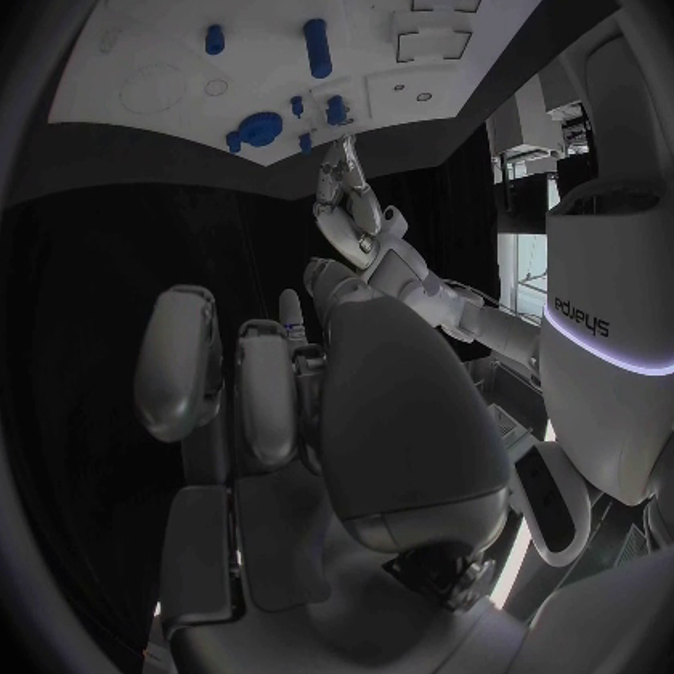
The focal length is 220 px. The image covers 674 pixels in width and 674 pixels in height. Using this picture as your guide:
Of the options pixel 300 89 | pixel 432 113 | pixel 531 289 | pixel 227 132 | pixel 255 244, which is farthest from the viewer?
pixel 531 289

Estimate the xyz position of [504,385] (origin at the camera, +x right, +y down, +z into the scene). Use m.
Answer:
(2.272, 0.562, 2.375)

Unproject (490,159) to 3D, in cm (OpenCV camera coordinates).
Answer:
(107.5, -99.1, 107.2)

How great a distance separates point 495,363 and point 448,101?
2.97 meters

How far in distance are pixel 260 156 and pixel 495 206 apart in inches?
61.69

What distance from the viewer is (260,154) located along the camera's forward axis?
1.059 ft

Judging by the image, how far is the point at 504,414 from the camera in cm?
225.4

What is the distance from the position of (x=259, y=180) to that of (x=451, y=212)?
130.3 centimetres

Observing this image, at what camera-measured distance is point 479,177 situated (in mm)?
1129

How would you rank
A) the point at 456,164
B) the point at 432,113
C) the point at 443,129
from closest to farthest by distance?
the point at 432,113
the point at 443,129
the point at 456,164

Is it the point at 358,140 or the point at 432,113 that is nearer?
the point at 432,113

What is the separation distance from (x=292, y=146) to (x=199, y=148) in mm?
168

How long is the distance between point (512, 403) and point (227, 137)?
3405mm

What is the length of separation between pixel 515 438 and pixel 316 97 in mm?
3189

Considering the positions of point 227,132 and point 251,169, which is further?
point 251,169

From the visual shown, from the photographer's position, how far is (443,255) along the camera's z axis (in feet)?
4.38

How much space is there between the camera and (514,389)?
2240mm

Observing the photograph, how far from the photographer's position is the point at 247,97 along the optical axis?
0.17 meters

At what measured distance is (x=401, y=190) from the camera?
46.35 inches

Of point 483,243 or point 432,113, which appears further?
point 483,243

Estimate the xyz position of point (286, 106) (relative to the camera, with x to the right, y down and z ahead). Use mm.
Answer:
(-67, -233, 208)

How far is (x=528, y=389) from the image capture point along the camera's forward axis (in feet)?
6.70

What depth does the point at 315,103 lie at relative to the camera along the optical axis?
0.20m
